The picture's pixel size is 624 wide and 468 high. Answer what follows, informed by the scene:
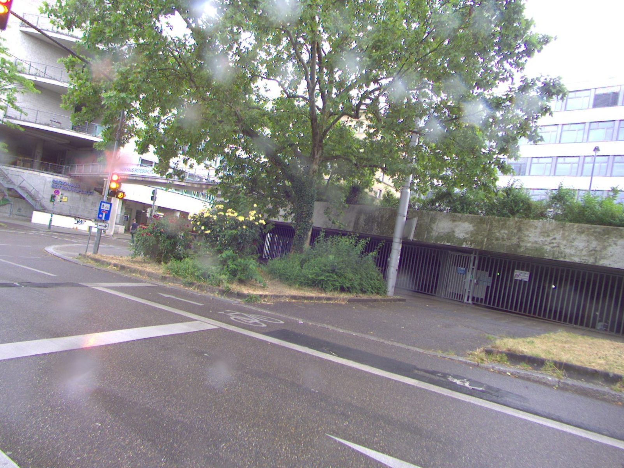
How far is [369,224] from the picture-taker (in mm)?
21454

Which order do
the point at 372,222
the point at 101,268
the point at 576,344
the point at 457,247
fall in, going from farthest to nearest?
the point at 372,222
the point at 457,247
the point at 101,268
the point at 576,344

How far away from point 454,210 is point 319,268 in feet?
30.7

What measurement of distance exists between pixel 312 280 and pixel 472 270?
32.7ft

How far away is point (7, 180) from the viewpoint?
36.2 metres

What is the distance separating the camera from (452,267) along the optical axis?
19618 millimetres

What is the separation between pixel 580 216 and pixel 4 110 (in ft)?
133

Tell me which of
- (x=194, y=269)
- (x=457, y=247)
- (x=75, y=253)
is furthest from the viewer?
(x=457, y=247)

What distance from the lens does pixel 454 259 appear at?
2018cm

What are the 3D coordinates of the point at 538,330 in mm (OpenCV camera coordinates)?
(7097, 2911, 12192)

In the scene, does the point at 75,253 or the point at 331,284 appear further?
the point at 75,253

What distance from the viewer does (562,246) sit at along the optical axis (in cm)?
1592

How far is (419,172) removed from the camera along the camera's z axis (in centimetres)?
1187

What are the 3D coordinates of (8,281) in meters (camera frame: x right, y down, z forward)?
(-6.30, 0.95, 7.77)

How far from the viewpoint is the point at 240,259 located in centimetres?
1145

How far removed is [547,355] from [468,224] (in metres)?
12.2

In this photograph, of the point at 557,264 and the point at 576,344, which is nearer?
the point at 576,344

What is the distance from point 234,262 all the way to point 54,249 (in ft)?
31.8

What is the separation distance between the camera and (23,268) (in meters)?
9.66

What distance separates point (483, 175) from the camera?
41.4 feet

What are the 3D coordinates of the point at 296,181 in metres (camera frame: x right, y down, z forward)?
(-0.67, -2.11, 16.30)

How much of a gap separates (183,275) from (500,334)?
8804 mm

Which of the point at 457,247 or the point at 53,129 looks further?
the point at 53,129
